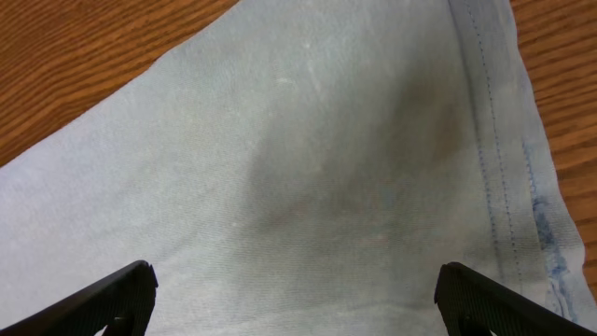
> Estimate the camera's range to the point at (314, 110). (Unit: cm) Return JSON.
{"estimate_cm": 14.0}
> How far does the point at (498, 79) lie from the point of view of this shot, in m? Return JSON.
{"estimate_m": 0.119}
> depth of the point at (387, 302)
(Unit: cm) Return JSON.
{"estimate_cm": 15.3}
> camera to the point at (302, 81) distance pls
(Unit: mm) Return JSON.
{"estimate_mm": 139}
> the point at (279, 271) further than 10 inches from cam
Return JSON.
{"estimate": false}
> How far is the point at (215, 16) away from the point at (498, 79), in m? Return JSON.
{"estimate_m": 0.127}
